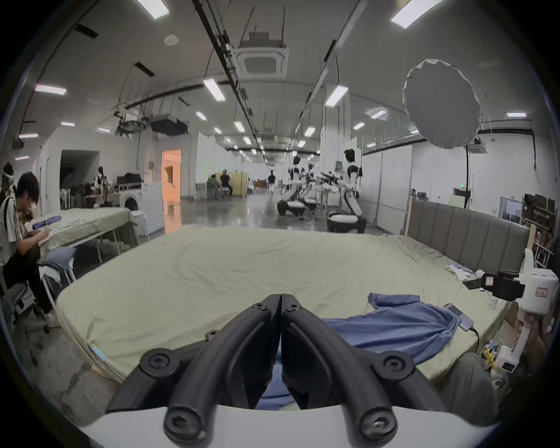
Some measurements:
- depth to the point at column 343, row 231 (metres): 2.755
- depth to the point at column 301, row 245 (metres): 0.937
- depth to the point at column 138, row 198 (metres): 1.859
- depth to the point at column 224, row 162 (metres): 7.960
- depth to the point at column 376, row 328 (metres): 0.325
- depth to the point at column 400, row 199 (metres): 2.601
